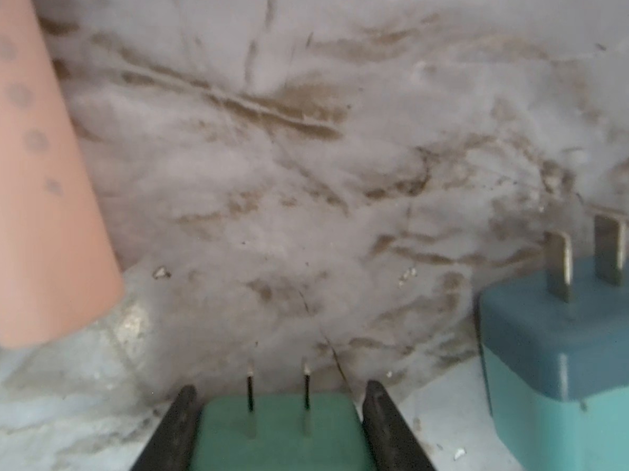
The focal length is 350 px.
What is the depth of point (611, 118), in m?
0.091
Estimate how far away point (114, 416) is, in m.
0.093
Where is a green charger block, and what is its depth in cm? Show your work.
Location: (282, 454)
Opposite edges: (194, 449), (369, 449)
Size in pixels = 369 − 194 = 175 px
Actual size ≈ 3.8 cm
Distance = focal length × actual size / size in pixels = 350 × 3.8 / 175 = 7.6 cm
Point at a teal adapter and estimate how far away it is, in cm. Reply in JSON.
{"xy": [598, 331], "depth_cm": 7.4}
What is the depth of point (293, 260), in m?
0.089
